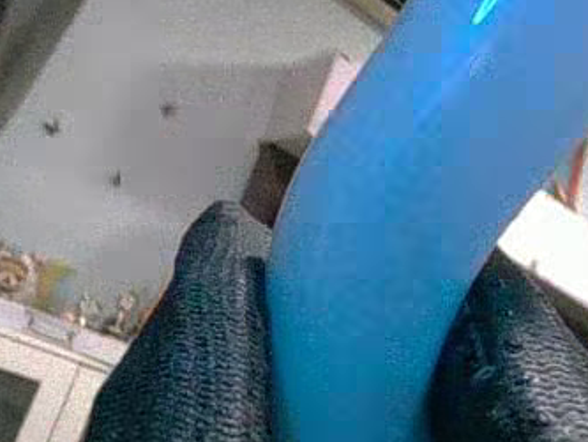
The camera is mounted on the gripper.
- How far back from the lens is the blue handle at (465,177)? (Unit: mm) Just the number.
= 68
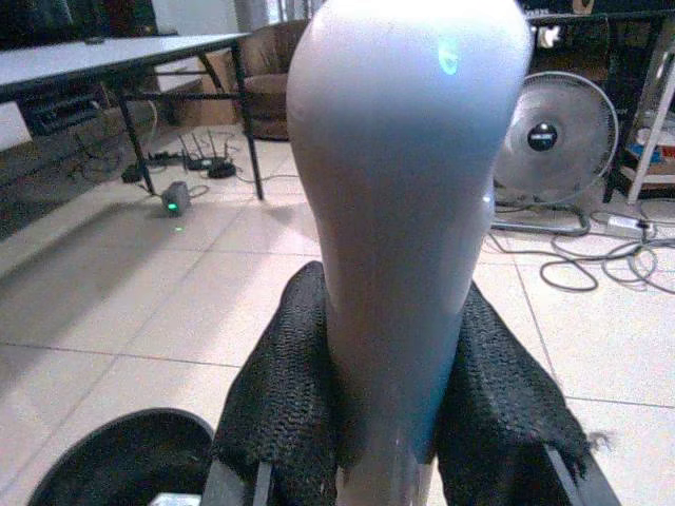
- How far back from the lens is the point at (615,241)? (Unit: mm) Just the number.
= 1320
